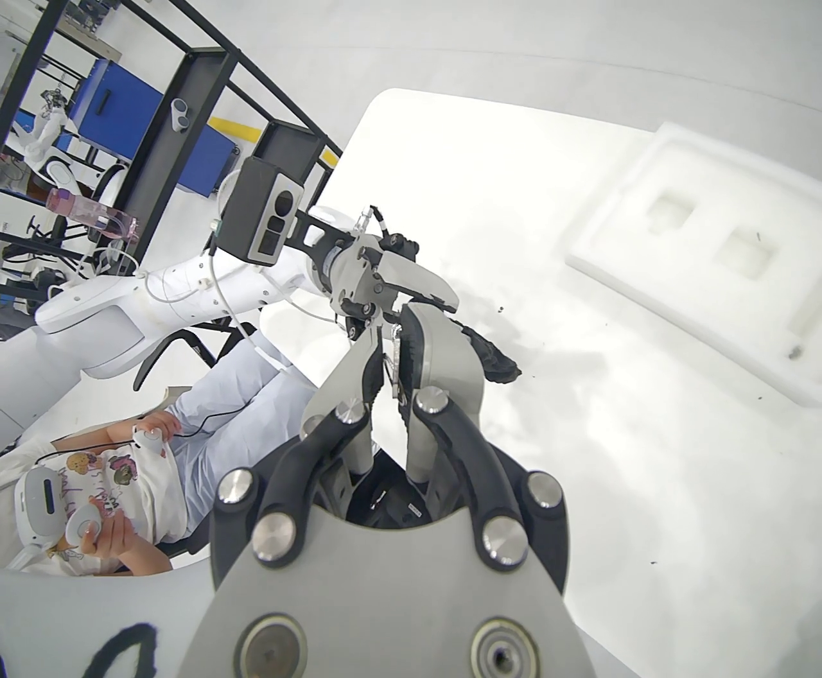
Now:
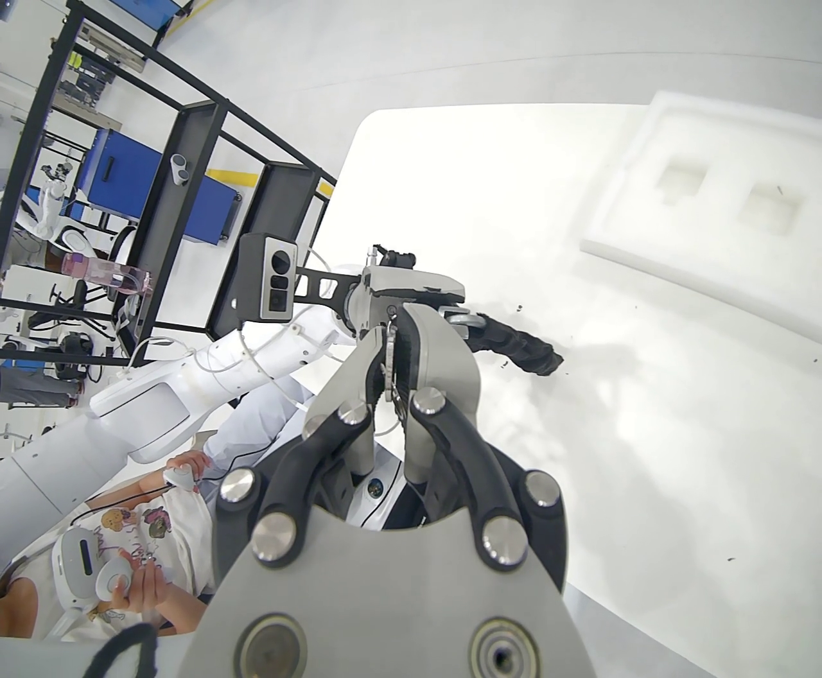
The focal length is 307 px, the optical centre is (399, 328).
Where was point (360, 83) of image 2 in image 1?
[379, 51]
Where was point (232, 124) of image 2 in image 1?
[240, 76]
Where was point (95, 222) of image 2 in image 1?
[82, 155]
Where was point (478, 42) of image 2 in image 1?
[504, 30]
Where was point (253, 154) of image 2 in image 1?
[259, 109]
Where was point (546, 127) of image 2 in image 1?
[554, 137]
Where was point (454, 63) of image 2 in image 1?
[477, 48]
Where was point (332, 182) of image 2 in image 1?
[337, 153]
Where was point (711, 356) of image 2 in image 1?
[666, 379]
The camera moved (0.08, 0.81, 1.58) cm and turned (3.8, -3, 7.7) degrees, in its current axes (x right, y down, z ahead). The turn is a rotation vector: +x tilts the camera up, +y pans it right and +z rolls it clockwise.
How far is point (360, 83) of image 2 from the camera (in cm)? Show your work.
In image 1: (379, 51)
Lens distortion: too large to triangulate
Depth by eye ≈ 173.2 cm
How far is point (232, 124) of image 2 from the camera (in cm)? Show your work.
In image 1: (240, 76)
Lens distortion: too large to triangulate
Depth by eye ≈ 252.2 cm
